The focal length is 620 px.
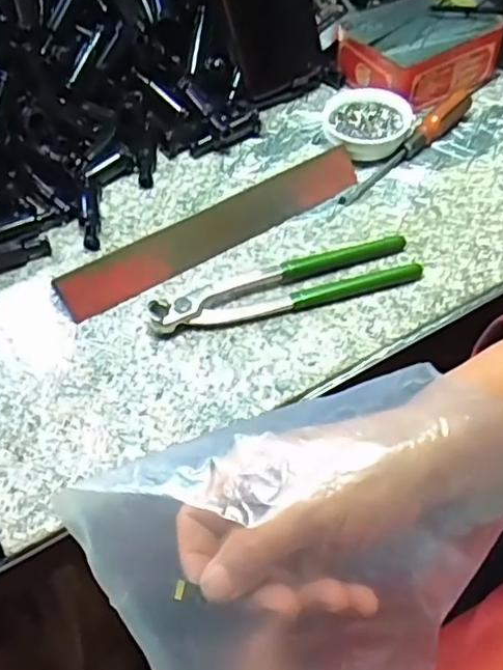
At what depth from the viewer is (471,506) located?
0.281 m

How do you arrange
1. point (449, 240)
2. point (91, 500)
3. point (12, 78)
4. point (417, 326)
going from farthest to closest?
point (12, 78)
point (449, 240)
point (417, 326)
point (91, 500)

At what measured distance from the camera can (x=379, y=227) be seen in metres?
0.517

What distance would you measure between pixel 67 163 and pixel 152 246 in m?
0.114

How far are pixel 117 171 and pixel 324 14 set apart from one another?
0.814 feet

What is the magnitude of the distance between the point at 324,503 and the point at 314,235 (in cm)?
30.3

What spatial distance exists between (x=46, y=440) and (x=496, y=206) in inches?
15.48

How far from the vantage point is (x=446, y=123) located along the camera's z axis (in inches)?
22.46

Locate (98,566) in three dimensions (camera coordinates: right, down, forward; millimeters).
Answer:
(-62, 93, 239)

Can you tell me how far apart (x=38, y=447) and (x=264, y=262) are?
22.3 centimetres

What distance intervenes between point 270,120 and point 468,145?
17.9 centimetres

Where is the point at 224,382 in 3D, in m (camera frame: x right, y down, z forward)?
(-0.019, 0.034, 0.430)

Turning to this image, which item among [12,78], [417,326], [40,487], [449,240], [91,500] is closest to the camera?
[91,500]

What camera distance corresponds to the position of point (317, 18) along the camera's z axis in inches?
24.79

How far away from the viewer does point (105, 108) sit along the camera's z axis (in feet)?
1.962

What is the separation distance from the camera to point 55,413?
420 mm

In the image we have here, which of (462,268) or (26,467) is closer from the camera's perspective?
(26,467)

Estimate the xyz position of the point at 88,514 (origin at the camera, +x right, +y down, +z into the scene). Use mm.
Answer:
(-66, 73, 243)

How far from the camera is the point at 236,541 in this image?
25.2 cm

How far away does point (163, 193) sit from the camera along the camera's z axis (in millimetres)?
558

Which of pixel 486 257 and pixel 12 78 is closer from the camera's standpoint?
pixel 486 257

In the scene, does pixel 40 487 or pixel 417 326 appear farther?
pixel 417 326

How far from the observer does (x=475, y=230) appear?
0.512 m
